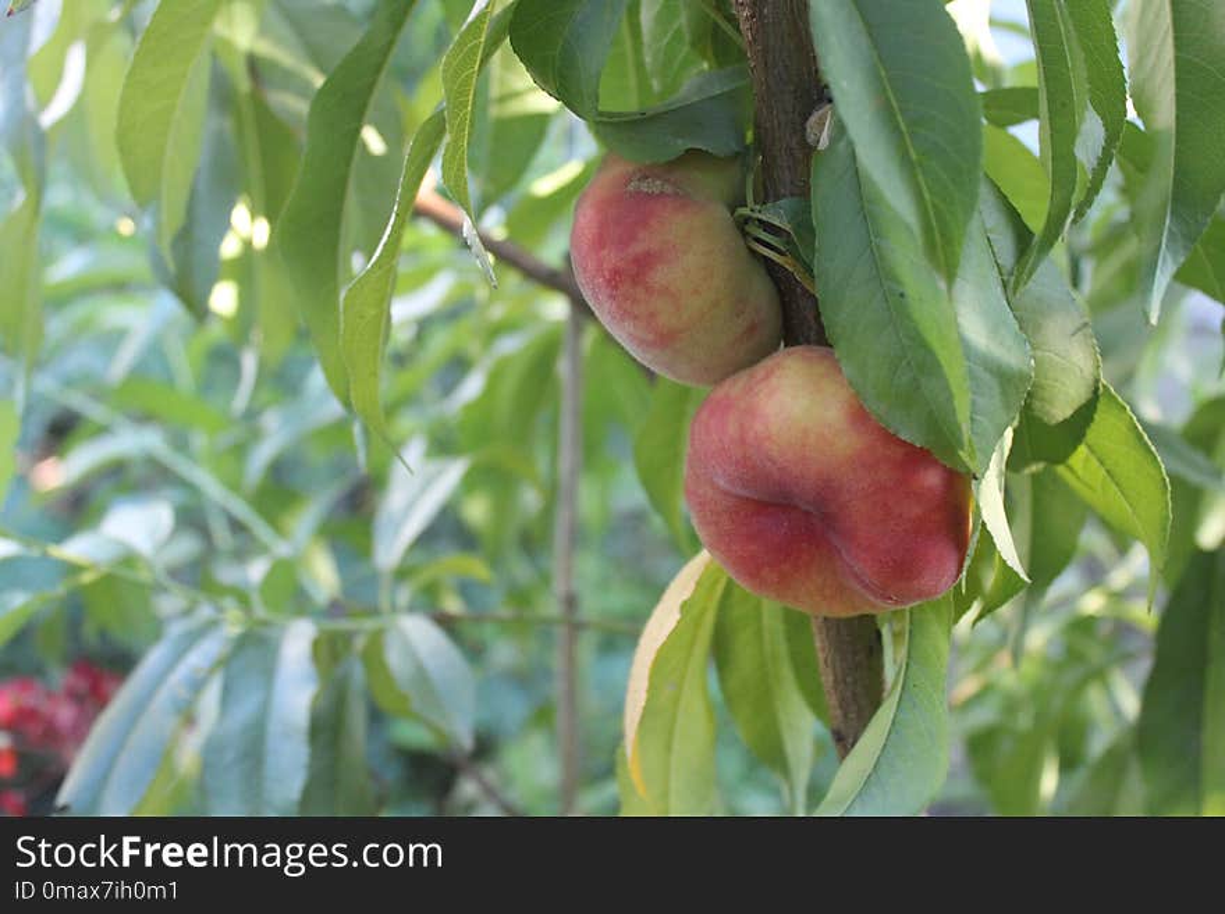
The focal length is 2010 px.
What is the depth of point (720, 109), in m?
0.476
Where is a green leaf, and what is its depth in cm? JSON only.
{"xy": [913, 320], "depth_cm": 42.3}
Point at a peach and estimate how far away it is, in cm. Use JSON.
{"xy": [822, 494], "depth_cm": 44.9}
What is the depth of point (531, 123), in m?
0.643
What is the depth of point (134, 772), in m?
0.639
